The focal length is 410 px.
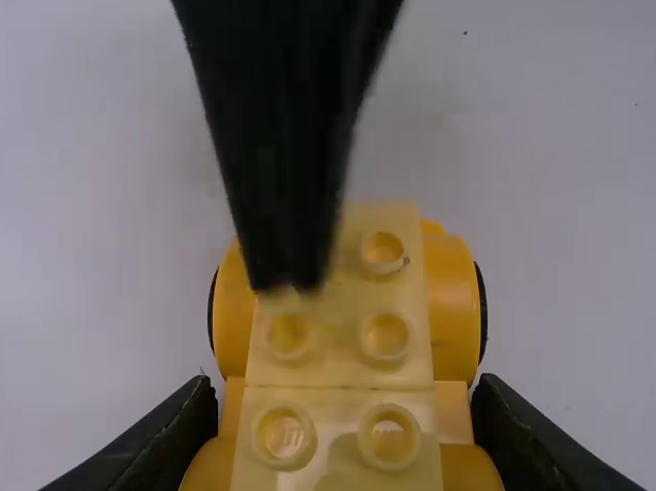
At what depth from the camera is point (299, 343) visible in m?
0.070

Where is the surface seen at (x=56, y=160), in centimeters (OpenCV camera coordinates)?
(-10.4, -3.3, 15.7)

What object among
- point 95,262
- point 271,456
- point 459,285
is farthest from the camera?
point 95,262

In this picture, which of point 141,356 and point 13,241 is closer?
point 141,356

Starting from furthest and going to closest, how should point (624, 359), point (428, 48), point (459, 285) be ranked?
point (428, 48) > point (624, 359) > point (459, 285)

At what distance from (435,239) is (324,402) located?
0.043 meters

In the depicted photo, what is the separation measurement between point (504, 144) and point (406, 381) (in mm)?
111

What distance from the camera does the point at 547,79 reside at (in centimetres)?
16.2

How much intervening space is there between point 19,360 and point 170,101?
11.0 cm

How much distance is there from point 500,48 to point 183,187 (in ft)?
0.469

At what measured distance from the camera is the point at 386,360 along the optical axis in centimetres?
6.5

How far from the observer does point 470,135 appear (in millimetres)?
149

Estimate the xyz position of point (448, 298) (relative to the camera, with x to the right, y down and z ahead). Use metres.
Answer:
(0.023, 0.010, 0.079)

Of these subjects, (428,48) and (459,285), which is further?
(428,48)

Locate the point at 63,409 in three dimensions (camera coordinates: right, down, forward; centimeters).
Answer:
(-6.9, 4.3, 10.7)

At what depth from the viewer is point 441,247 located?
86 millimetres

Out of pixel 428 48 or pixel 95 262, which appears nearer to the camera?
pixel 95 262

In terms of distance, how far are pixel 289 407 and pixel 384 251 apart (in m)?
0.033

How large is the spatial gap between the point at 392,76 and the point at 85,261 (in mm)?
134

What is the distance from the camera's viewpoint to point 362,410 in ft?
0.208

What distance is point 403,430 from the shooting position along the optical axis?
0.062 metres

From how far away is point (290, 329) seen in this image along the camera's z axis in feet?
0.235

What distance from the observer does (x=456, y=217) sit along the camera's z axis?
0.131 m
